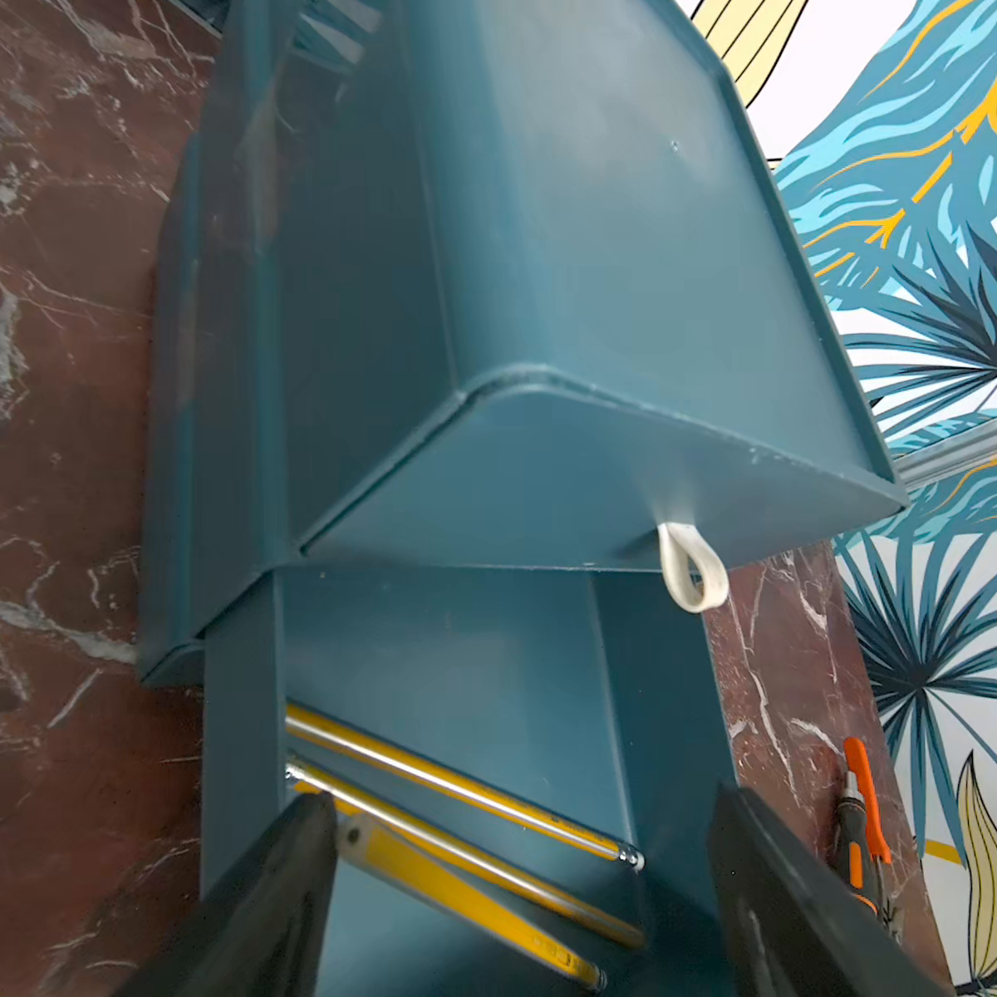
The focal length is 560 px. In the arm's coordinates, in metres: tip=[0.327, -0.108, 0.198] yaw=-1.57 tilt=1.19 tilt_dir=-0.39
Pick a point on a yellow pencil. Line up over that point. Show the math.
Yellow pencil: at (317, 729)
Where the gripper would land: (185, 845)
Error right in the picture ≈ 0.005 m
Error up in the picture ≈ 0.028 m
Picture right, in the arm's axes = (cos(yaw), sin(yaw)) = (cos(-1.57), sin(-1.57)) = (0.001, -1.000)
Picture up, in the arm's axes = (-sin(yaw), cos(yaw)) = (1.000, 0.001)
Move = error right * picture right + error up * picture up = 0.005 * (0.001, -1.000) + 0.028 * (1.000, 0.001) = (0.028, -0.005) m
Goal = tip + move = (0.327, -0.108) + (0.028, -0.005) = (0.355, -0.113) m
Distance to move = sqrt(0.028^2 + (-0.005)^2) = 0.028 m
Lined up before moving (within 0.02 m)? 0.028 >= 0.02, so no
